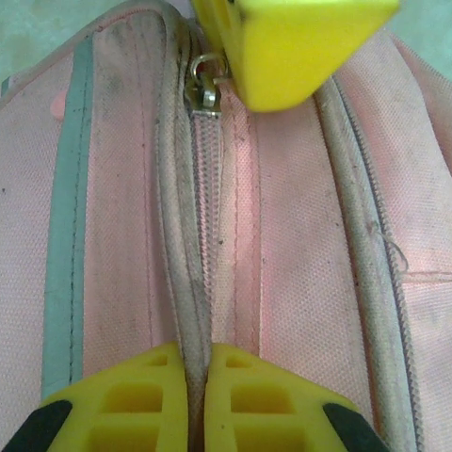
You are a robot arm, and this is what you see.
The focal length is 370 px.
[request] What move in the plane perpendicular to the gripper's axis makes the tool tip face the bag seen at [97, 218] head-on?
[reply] left by 3 cm; up by 3 cm
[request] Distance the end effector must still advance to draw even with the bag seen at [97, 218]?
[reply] ~3 cm
